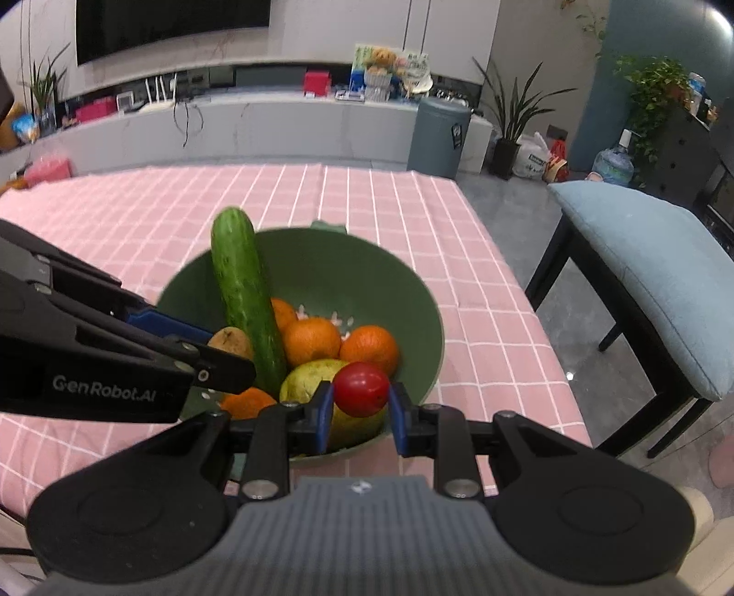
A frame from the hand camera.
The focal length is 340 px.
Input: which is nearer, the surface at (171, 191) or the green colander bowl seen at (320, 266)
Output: green colander bowl seen at (320, 266)
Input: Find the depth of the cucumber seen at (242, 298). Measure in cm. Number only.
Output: 22.7
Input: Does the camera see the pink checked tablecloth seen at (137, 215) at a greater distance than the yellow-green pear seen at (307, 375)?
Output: yep
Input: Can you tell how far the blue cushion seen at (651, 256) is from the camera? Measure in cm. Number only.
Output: 32.7
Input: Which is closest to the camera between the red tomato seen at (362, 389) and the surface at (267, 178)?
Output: red tomato seen at (362, 389)
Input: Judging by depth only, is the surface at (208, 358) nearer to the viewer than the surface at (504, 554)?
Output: nope
